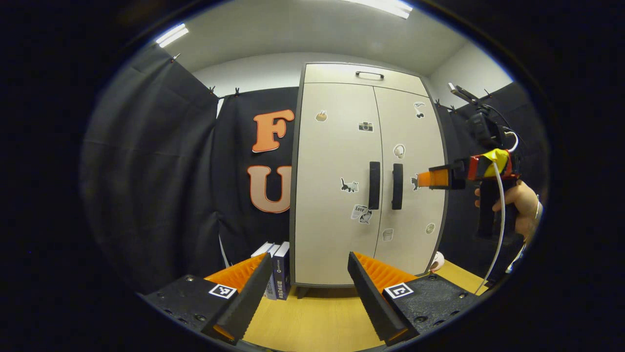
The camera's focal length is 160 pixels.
Query: Find the shoe cabinet and give the pixel. Don't guess: give "None" if it isn't shown.
Result: (366, 77)
Query: Estimate the camera's range to the small sticker at (360, 211). A rough figure will do. Don't use digits. Don't guess: give "None" if it isn't shown.
Result: Forty-four centimetres.
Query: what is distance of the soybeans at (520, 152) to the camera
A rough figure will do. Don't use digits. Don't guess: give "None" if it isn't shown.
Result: None
Query: Where in the image can you see any books? Don't guess: give "None" if it isn't shown.
Result: (277, 271)
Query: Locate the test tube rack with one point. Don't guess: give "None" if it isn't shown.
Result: None
